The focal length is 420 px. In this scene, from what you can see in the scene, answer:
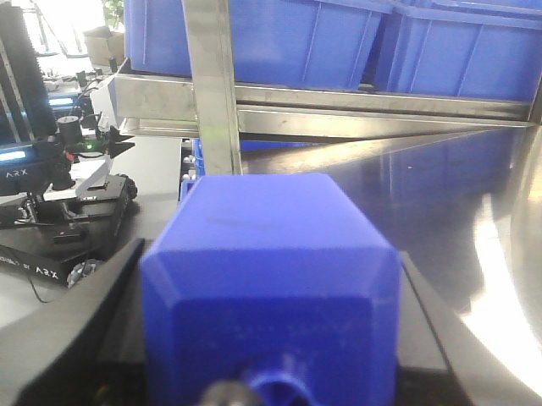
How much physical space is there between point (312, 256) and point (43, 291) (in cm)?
156.7

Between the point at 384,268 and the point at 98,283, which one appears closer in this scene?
the point at 384,268

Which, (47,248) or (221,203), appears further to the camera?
(47,248)

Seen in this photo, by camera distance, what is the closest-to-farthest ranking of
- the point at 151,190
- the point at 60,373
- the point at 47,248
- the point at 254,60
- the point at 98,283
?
the point at 60,373 → the point at 98,283 → the point at 254,60 → the point at 47,248 → the point at 151,190

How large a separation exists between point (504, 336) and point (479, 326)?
0.020 metres

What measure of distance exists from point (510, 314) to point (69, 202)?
1.564 m

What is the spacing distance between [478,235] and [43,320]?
51.0 cm

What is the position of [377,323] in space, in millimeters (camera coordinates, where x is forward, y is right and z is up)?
(66, 18, -22)

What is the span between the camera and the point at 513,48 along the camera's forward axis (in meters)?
0.768

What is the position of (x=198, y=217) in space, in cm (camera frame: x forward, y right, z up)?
(8.7, -1.3, -0.7)

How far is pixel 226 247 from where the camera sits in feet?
0.234

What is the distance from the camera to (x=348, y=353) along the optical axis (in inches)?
2.66

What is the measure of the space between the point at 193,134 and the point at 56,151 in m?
0.745

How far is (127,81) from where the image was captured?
676mm

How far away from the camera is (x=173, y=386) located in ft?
0.230

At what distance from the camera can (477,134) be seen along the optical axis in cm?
75.9

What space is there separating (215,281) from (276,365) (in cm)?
1.7

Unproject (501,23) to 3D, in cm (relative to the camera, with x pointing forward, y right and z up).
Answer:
(73.5, 41.5, 27.9)

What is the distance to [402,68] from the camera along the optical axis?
766 mm

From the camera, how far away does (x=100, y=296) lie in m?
0.085

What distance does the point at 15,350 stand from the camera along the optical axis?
0.215 feet

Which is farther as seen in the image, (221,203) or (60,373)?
(221,203)

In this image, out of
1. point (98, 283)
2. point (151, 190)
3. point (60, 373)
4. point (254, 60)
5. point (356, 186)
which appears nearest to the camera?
point (60, 373)
